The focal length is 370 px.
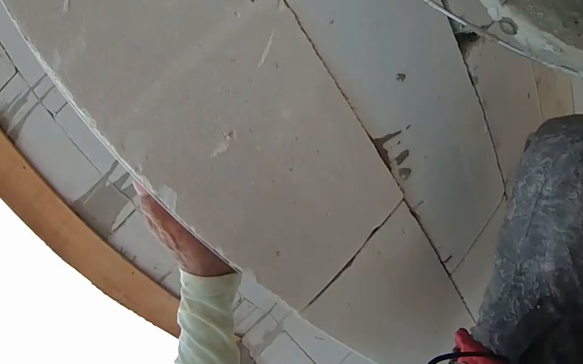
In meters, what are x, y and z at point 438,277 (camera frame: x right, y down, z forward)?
(0.239, 0.169, 0.565)

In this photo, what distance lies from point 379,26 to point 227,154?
0.211 meters

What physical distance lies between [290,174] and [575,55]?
26.5cm

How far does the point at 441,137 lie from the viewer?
0.460 meters

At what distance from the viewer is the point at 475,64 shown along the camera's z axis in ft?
1.507

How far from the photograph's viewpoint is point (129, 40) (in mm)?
245

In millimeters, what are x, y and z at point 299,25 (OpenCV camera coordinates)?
(4, -142, 310)

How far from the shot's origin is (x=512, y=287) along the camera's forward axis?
274 mm

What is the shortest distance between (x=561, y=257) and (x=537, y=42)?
0.166 meters

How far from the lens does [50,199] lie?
99.8cm

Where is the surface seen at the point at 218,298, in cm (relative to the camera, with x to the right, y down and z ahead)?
(-7.8, 12.4, 36.6)

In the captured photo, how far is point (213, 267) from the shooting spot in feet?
1.175

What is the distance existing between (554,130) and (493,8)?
5.56 inches

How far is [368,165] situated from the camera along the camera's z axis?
0.400 metres

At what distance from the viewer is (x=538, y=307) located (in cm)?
22.9

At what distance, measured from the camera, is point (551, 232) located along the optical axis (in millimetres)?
223
